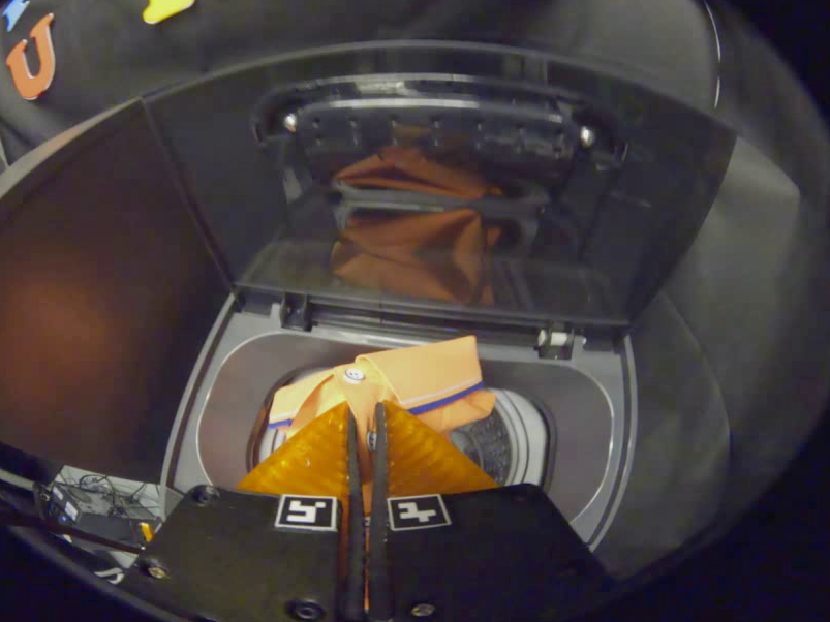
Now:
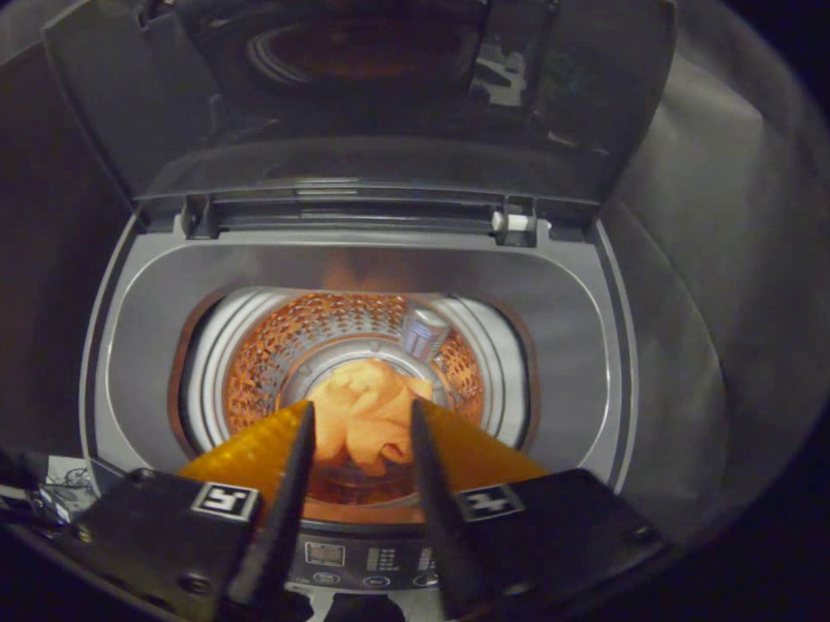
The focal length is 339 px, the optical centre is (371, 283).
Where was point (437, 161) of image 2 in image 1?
[497, 290]
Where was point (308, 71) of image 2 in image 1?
[401, 218]
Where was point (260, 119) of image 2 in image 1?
[359, 247]
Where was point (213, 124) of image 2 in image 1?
[318, 244]
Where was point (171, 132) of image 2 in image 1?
[279, 242]
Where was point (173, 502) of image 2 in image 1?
on the gripper
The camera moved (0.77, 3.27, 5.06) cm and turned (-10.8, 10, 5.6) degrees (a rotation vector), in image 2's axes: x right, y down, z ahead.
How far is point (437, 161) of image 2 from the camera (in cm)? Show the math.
Match in image 1: (497, 290)
Lens distortion: too large to triangulate
Depth by eye ~ 16.7 cm
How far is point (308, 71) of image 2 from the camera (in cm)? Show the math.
Match in image 1: (401, 218)
Lens distortion: too large to triangulate
Depth by eye ~ 12.0 cm
